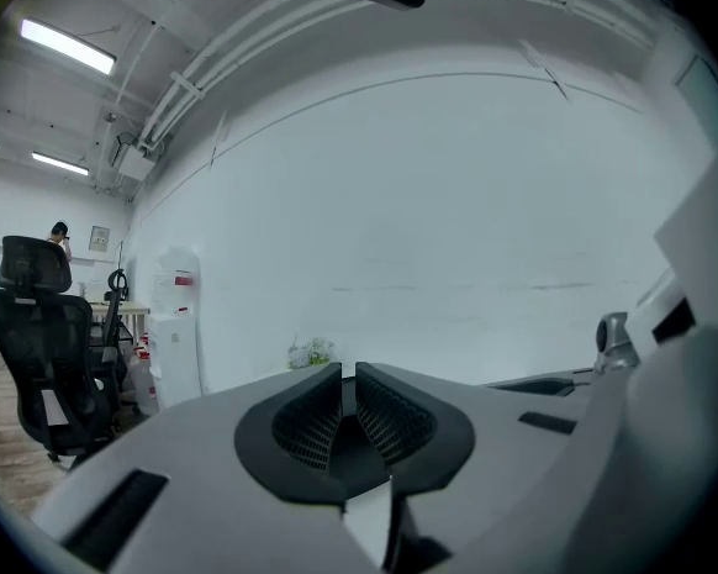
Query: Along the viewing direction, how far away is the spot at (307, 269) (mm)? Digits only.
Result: 748
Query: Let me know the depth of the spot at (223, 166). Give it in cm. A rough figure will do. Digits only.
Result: 102
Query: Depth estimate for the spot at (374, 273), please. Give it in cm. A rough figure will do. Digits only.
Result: 66
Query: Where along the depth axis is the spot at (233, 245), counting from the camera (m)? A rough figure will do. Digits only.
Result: 0.92
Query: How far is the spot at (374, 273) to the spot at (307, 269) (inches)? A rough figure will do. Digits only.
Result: 11
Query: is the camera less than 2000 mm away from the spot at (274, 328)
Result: yes
